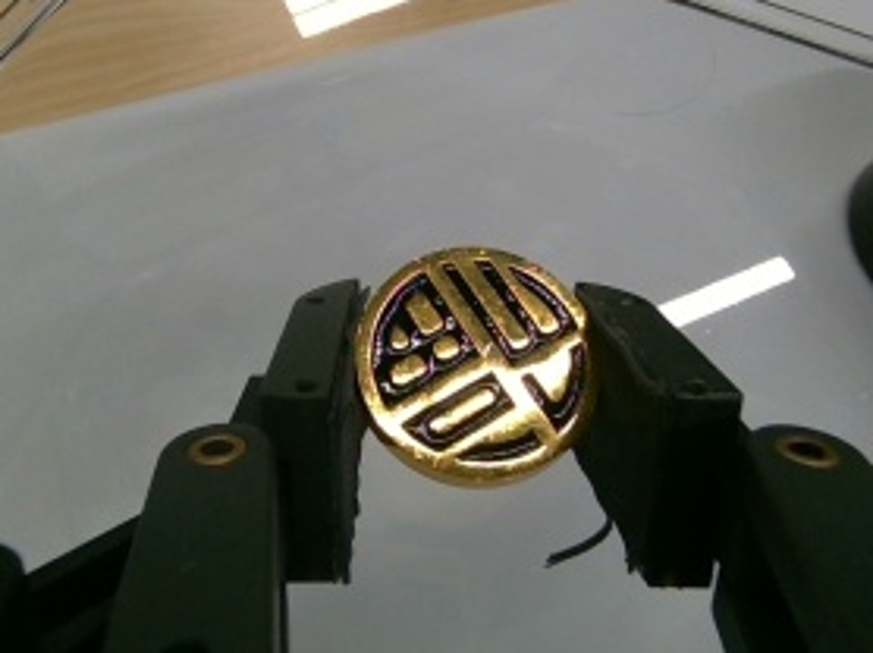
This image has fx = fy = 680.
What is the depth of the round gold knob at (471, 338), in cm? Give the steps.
True size: about 3.3 cm
Edges: (464, 248), (484, 486)
Apparent size = sqrt((484 - 464)^2 + (486 - 248)^2) = 239 px
Distance from the camera = focal length * true size / apparent size = 680 * 3.3 / 239 = 9.4 cm
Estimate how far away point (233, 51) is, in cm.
25.7
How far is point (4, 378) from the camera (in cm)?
19.4
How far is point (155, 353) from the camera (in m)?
0.201
